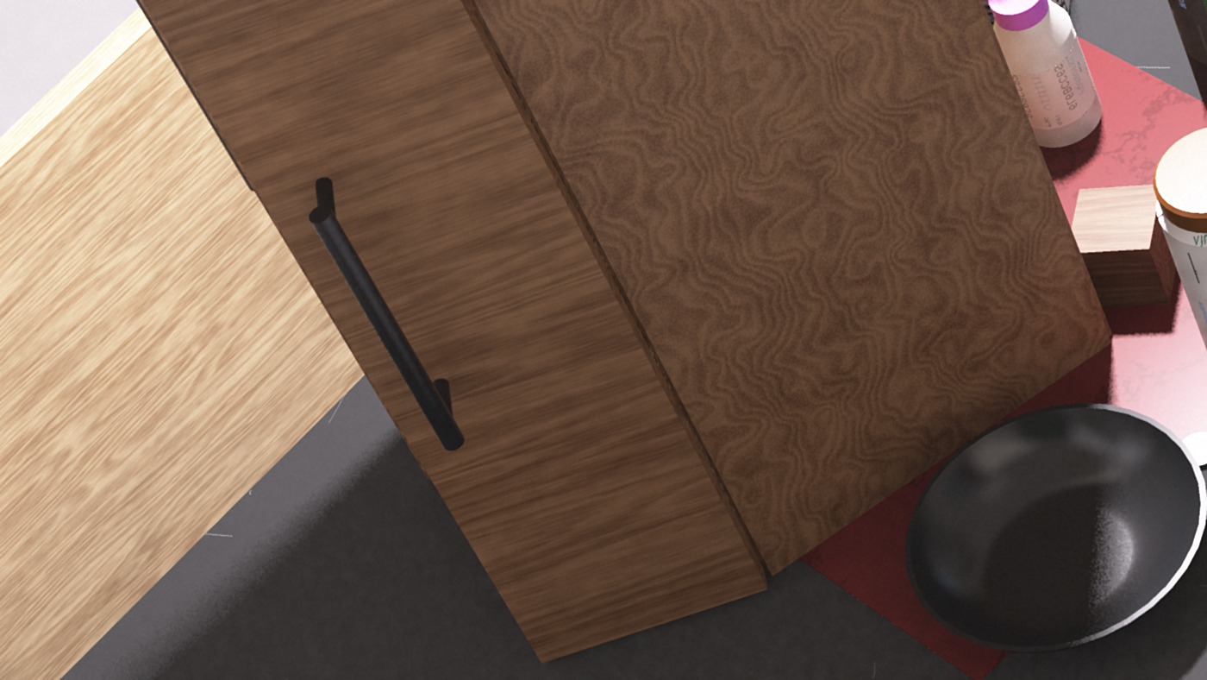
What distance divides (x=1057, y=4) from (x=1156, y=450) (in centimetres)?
33.8

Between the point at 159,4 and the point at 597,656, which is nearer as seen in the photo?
the point at 159,4

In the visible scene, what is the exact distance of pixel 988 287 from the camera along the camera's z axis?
2012 mm

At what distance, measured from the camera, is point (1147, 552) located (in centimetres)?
197.6

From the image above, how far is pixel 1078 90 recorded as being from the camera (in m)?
2.16

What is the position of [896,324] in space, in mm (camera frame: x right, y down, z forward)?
(147, -8, 1995)

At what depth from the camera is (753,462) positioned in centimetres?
200.2

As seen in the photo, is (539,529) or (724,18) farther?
(539,529)

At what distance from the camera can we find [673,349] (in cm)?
193.2

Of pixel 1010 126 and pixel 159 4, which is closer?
pixel 159 4

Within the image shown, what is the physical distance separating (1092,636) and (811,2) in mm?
338

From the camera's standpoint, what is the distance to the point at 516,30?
1777 mm

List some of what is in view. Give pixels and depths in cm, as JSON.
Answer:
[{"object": "bowl", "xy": [1055, 528], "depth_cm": 200.6}]

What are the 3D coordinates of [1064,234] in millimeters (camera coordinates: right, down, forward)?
(234, -54, 2017)

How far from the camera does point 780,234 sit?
1.92 metres

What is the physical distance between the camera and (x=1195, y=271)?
1.94m

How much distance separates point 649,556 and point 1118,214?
30.7 centimetres

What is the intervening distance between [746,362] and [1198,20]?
13.20 inches
